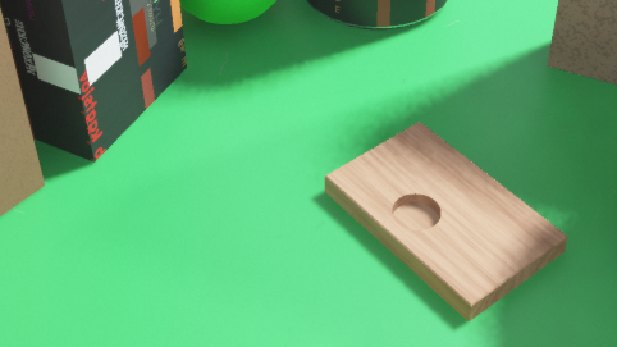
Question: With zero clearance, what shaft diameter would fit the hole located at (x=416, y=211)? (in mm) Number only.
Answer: 18

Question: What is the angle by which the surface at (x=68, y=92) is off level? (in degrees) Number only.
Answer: 90

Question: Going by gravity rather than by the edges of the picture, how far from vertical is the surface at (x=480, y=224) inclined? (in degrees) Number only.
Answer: 90

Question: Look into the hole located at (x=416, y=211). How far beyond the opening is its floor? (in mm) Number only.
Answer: 5

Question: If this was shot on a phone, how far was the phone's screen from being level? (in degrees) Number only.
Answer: 45

